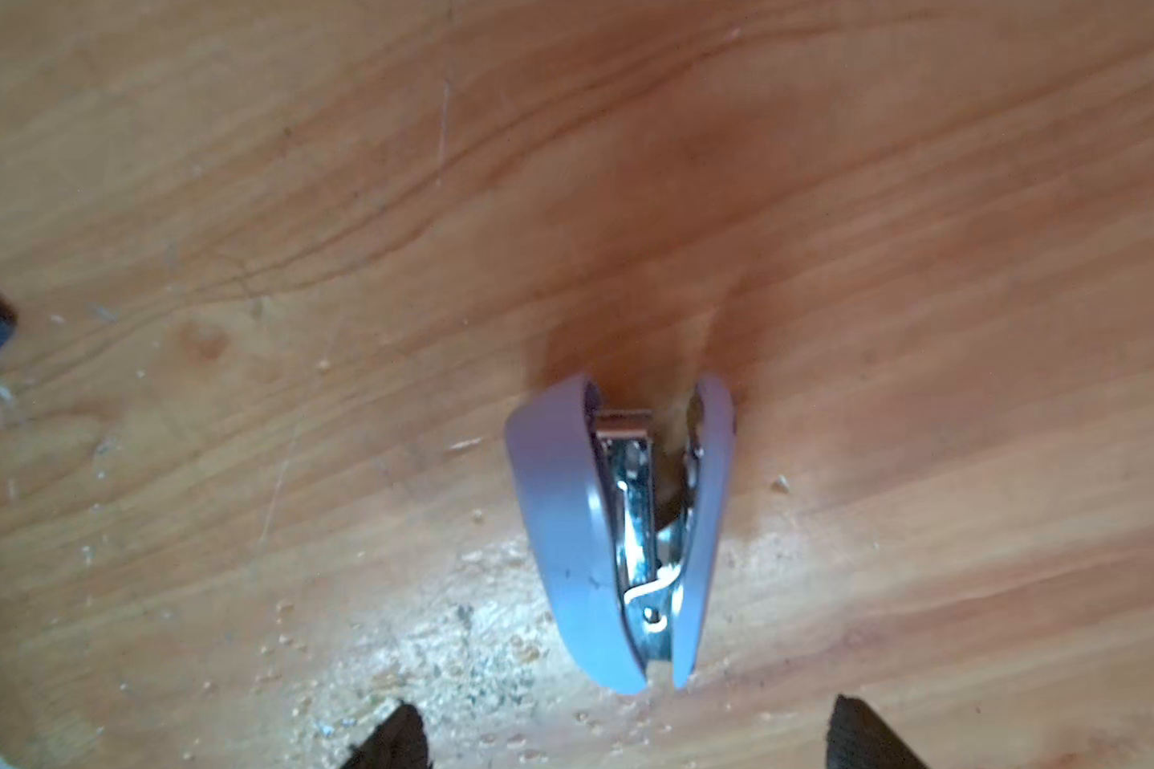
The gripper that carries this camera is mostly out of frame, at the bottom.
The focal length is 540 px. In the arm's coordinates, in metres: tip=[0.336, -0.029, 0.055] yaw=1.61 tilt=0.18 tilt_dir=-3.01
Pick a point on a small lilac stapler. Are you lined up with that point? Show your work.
Small lilac stapler: pixel (621, 530)
Going straight down, the gripper lands at: (627, 670)
Gap right in the image ≈ -0.001 m
Gap up in the image ≈ 0.030 m
Image right, in the arm's axes = (cos(yaw), sin(yaw)) = (cos(1.61), sin(1.61)) = (-0.039, 0.999)
Image up, in the arm's axes = (-sin(yaw), cos(yaw)) = (-0.999, -0.039)
Move = gap right × image right + gap up × image up = -0.001 × (-0.039, 0.999) + 0.030 × (-0.999, -0.039) = (-0.030, -0.002) m
Target = tip + move = (0.336, -0.029) + (-0.030, -0.002) = (0.306, -0.031) m
Distance to move = √((-0.030)² + (-0.002)²) = 0.030 m
Lined up (within 0.02 m)? 0.030 ≥ 0.02, so no
